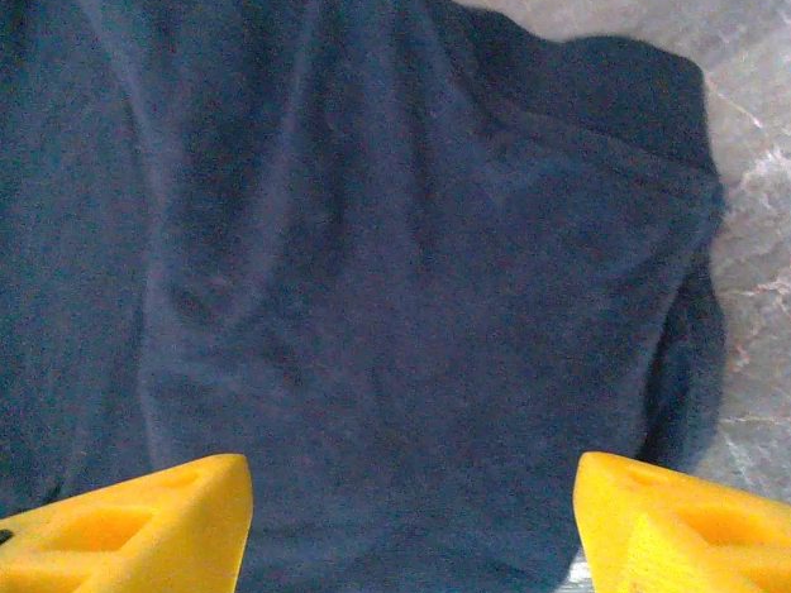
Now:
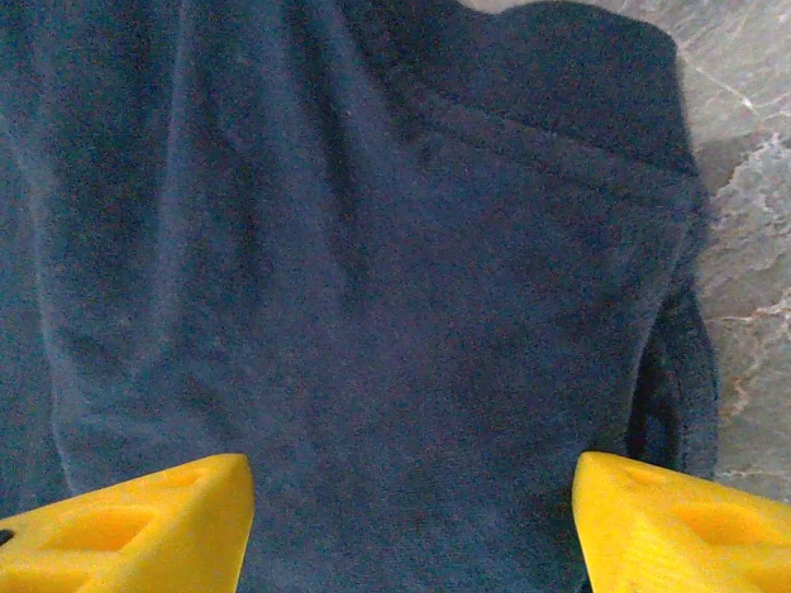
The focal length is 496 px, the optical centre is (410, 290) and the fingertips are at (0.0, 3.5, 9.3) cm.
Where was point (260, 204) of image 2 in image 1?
[351, 186]
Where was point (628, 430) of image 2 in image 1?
[647, 384]
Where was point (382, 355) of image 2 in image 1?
[442, 318]
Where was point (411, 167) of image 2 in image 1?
[484, 159]
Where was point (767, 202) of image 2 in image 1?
[769, 201]
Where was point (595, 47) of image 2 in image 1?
[641, 71]
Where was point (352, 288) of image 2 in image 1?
[421, 260]
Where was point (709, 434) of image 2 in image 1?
[715, 387]
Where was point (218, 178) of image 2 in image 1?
[319, 163]
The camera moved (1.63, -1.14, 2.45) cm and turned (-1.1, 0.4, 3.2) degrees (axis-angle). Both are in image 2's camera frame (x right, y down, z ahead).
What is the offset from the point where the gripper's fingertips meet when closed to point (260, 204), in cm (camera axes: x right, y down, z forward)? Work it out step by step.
In image 1: (351, 186)
Lens distortion: small
With the camera's turn undone = (351, 186) rotated by (1.1, -0.4, -3.2) degrees = (341, 180)
Shift in x = 341 - 260 = 81 px
Pixels from centre = 341 - 410 = -69 px
Depth = (focal length × move right - pixels from centre × move ahead) / shift = (496 × 1.63 - (-69) × 2.45) / 81 = (808.48 - (-169.05)) / 81 = 977.53 / 81 = 12.1 cm
Right of the camera = (x - centre x) × depth / focal length = (260 - 410) × 12.1 / 496 = -3.7 cm
Down from the camera = (y - centre y) × depth / focal length = (204 - 290) × 12.1 / 496 = -2.1 cm
From the fingertips = (right, down, depth) - fingertips = (-3.7, -2.1, 12.1) - (0.0, 3.5, 9.3) = (-3.7, -5.6, 2.8) cm
Would the fingertips close on that exact spot? no
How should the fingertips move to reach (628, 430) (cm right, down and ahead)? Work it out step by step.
In image 1: (647, 384)
Lens distortion: small
With the camera's turn undone = (647, 384) rotated by (1.1, -0.4, -3.2) degrees = (647, 361)
Shift in y = 361 - 430 = -69 px
Pixels from centre = 361 - 290 = 71 px
Depth = (focal length × move down - pixels from centre × move ahead) / shift = (496 × (-1.14) - 71 × 2.45) / (-69) = (-565.44 - 173.95) / (-69) = -739.39 / (-69) = 10.7 cm
Right of the camera = (x - centre x) × depth / focal length = (628 - 410) × 10.7 / 496 = 4.7 cm
Down from the camera = (y - centre y) × depth / focal length = (430 - 290) × 10.7 / 496 = 3.0 cm
From the fingertips = (right, down, depth) - fingertips = (4.7, 3.0, 10.7) - (0.0, 3.5, 9.3) = (4.7, -0.5, 1.4) cm
Would the fingertips close on that exact spot? maybe
